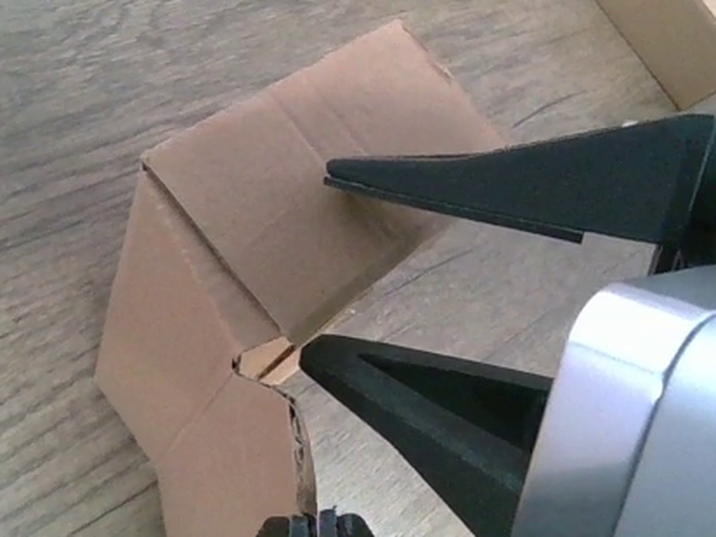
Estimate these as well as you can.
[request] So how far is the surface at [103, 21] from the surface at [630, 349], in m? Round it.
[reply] Best guess: 0.35 m.
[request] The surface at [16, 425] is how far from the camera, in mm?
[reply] It's 278 mm away.
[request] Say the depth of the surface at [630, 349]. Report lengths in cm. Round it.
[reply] About 7 cm from the camera.
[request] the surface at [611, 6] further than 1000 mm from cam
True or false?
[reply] false
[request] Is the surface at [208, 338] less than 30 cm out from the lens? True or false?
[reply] true
